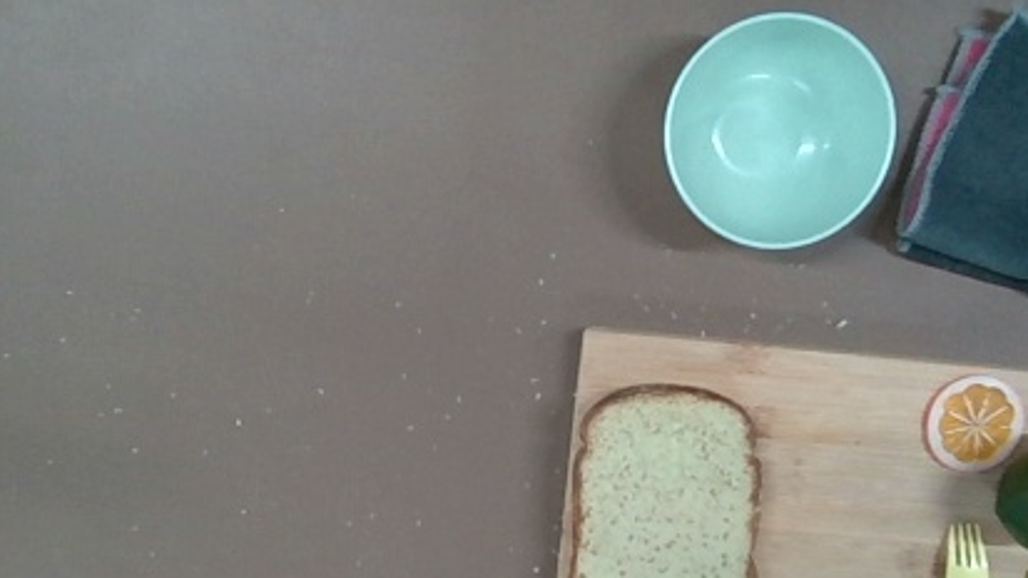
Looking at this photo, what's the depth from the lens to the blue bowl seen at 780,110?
53.4 centimeters.
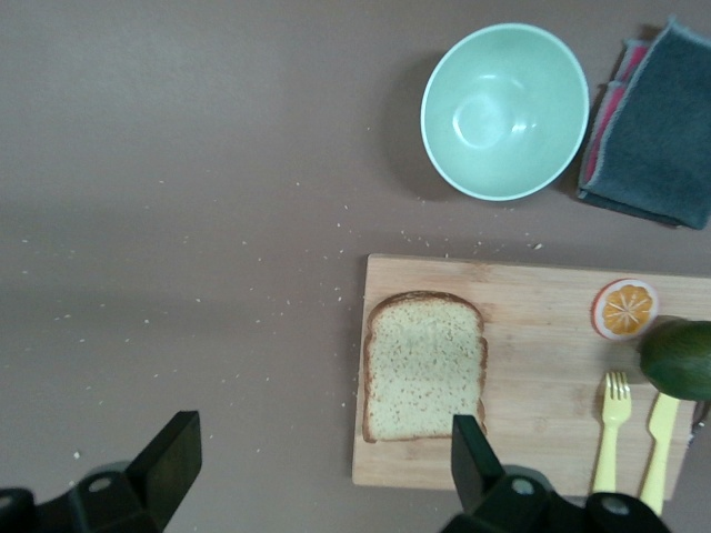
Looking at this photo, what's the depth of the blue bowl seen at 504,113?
34.3 centimeters.
